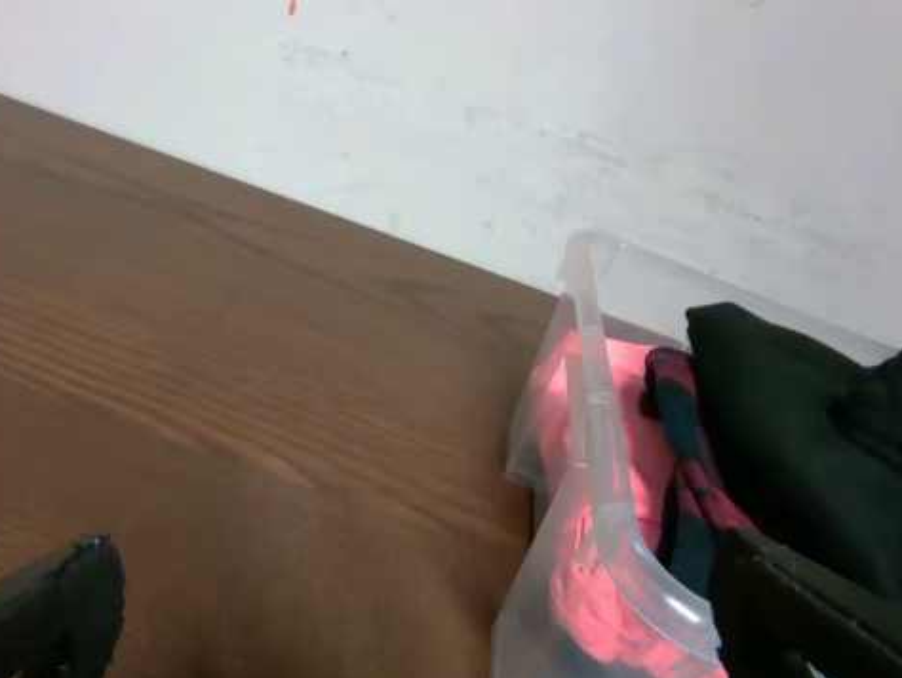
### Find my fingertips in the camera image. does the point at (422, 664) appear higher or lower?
Lower.

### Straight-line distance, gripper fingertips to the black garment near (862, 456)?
Roughly 244 mm.

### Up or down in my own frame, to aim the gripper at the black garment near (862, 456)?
Down.

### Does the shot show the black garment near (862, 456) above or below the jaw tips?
Above.

